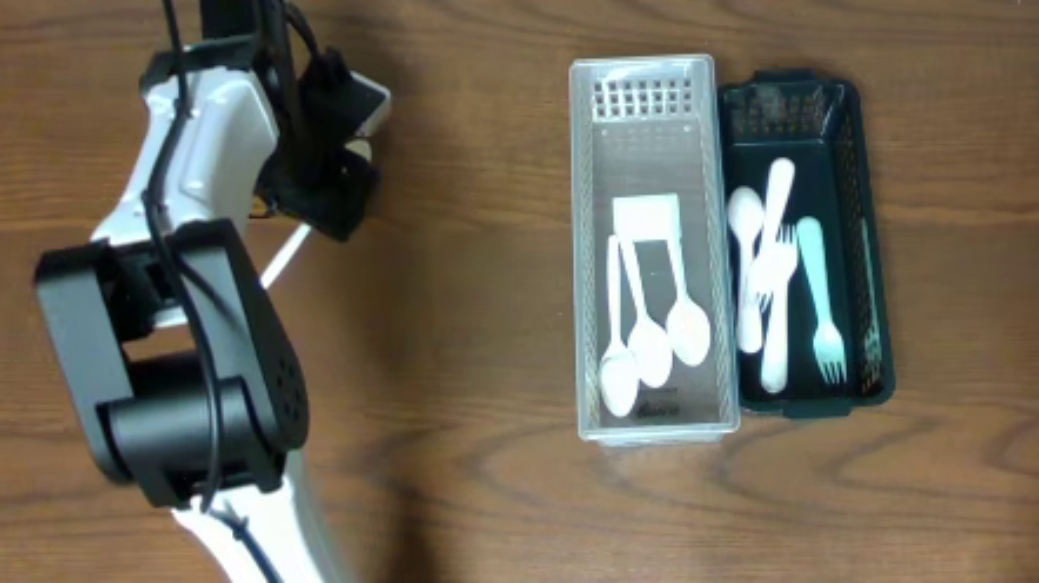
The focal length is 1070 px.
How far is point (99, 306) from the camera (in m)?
0.505
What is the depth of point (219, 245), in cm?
50.9
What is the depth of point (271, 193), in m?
0.849
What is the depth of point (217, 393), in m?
0.525
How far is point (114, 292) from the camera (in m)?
0.534
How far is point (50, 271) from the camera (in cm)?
50.8
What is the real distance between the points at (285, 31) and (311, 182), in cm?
11.4
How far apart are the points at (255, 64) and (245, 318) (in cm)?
22.4
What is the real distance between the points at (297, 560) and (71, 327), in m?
0.176
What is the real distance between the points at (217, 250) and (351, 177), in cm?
35.6
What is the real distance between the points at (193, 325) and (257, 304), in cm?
3.3
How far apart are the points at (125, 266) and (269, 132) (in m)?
0.170
